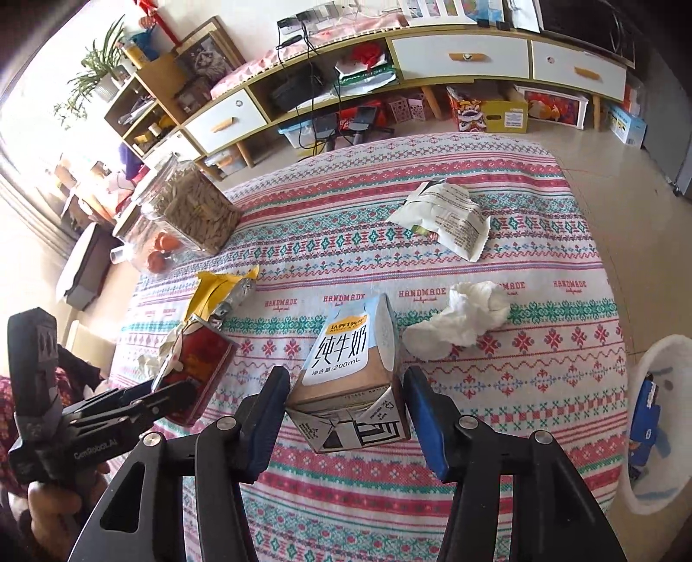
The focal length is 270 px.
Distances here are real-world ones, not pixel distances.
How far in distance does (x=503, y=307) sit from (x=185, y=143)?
1.349 m

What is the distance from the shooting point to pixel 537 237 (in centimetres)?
19.6

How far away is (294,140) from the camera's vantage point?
3.077 ft

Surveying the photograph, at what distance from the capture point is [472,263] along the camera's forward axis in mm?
212

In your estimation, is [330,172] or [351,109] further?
[351,109]

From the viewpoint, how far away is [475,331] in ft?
0.553

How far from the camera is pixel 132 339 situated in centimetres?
35.5

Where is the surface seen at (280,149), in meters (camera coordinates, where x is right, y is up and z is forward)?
(-0.318, 0.728, 1.077)

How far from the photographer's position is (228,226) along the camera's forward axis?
1.112 ft

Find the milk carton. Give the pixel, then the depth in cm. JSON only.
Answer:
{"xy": [353, 381], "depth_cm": 10.0}

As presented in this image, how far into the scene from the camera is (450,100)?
2.269 feet

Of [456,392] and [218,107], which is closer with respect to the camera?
[456,392]

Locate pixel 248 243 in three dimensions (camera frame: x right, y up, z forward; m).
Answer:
(-0.127, 0.077, 0.317)

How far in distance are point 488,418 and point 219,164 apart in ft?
4.628

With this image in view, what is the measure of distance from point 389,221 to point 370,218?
21mm

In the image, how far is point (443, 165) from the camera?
0.270 metres

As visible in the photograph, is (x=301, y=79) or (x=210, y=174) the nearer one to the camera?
(x=301, y=79)

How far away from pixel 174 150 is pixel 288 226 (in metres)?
1.169
